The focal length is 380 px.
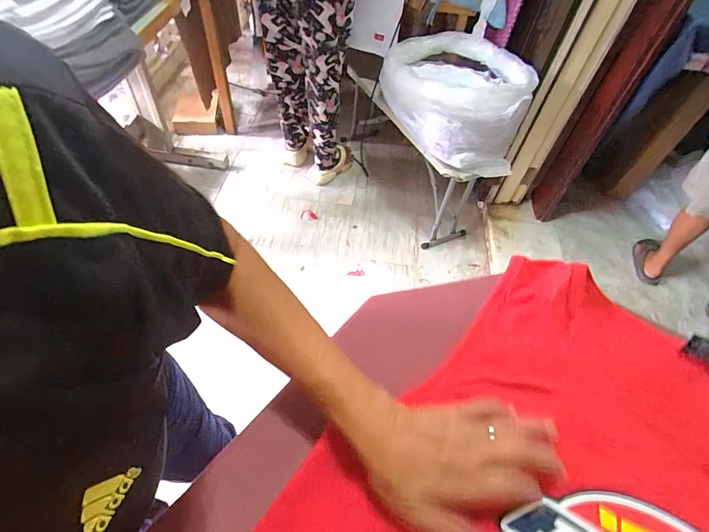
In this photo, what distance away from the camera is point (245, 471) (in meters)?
0.347

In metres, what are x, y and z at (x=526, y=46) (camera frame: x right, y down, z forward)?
(0.710, -0.907, 1.587)

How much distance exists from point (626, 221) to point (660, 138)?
1.139 ft

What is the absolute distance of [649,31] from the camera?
3.931 ft

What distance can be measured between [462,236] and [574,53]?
2.477 ft

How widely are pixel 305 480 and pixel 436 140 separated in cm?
117.3

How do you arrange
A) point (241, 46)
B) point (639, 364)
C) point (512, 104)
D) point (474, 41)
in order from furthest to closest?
point (241, 46) → point (474, 41) → point (512, 104) → point (639, 364)

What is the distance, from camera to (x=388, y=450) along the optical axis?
1.017 ft

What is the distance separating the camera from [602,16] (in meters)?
1.219

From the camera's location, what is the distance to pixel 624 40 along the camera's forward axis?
124.7 cm

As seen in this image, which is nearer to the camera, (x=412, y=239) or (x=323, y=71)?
(x=323, y=71)

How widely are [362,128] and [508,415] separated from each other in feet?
6.169

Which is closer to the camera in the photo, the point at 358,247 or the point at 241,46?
the point at 358,247

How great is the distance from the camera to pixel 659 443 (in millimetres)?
348

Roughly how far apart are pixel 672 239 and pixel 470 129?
928mm

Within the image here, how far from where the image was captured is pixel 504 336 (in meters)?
0.416

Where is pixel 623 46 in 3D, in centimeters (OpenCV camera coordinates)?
(88.3, -72.3, 126.2)

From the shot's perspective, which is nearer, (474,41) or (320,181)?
(474,41)

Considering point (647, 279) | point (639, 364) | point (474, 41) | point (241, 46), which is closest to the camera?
point (639, 364)

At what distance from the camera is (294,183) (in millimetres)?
1817

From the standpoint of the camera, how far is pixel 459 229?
166.1 centimetres

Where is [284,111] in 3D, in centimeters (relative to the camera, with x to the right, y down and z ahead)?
(-31.0, -68.5, 170.0)

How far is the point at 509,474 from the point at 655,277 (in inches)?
65.88
